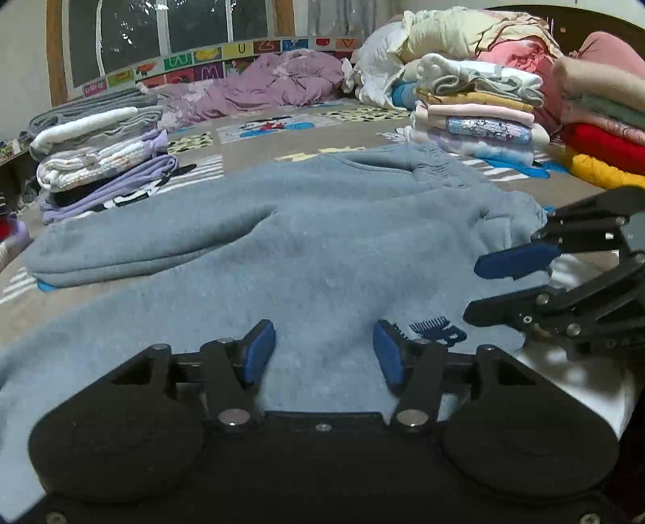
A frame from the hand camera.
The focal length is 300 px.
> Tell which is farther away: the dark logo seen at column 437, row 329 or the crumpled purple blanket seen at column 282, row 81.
crumpled purple blanket
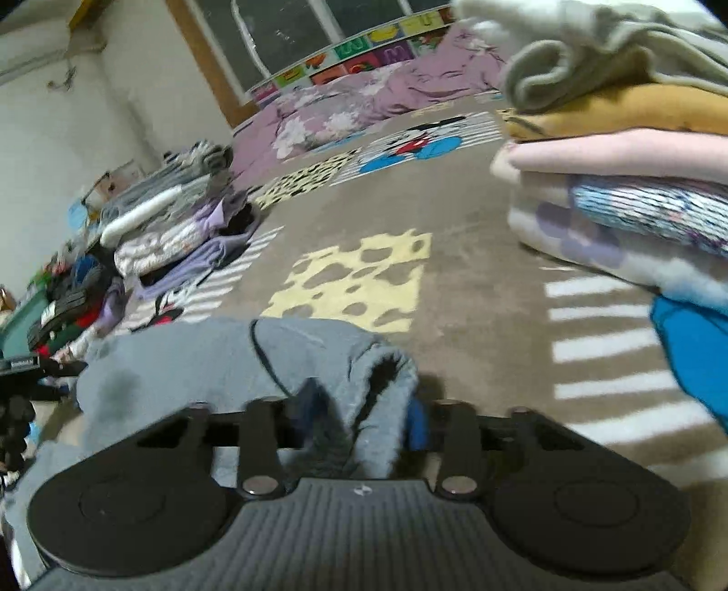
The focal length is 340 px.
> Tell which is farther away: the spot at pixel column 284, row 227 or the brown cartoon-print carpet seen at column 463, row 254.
spot at pixel column 284, row 227
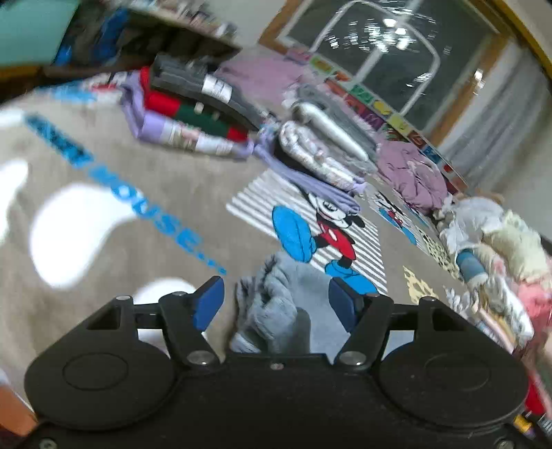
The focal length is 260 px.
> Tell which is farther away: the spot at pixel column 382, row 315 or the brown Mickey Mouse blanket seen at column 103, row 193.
brown Mickey Mouse blanket seen at column 103, row 193
